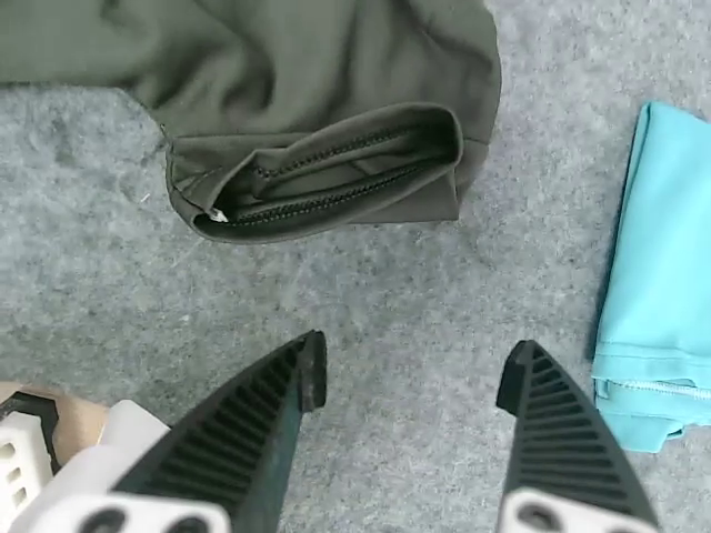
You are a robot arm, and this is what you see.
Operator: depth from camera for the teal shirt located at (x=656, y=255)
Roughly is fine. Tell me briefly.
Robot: Around 10in.
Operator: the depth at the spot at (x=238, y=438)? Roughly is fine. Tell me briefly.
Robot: Somewhere near 4in.
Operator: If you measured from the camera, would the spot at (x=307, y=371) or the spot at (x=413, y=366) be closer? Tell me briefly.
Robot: Going with the spot at (x=307, y=371).
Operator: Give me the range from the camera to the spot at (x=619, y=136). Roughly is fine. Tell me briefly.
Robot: It's 11in away.
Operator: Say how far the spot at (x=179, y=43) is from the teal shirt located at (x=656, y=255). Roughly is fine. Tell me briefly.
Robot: The distance is about 10in.
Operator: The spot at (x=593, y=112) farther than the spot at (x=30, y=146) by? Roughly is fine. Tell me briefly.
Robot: The spot at (x=593, y=112) sits 3in further back.
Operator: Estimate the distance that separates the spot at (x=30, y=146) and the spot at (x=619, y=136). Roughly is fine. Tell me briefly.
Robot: The distance is about 11in.
